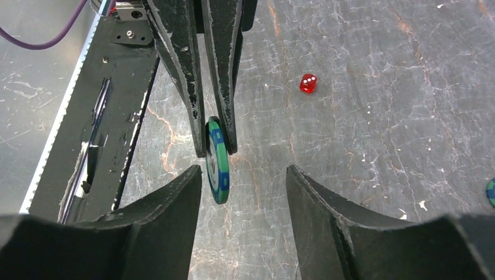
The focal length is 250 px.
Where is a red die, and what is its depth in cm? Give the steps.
Location: (308, 81)
Edge pixels: (305, 91), (312, 74)
Size in pixels = sqrt((312 - 305)**2 + (91 - 74)**2) = 18 px
Actual size ~ 2.2 cm
Distance from the camera = focal length * actual size / size in pixels = 250 * 2.2 / 18 = 30.6 cm
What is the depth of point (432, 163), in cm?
28.2
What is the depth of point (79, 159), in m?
0.333
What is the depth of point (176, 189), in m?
0.102
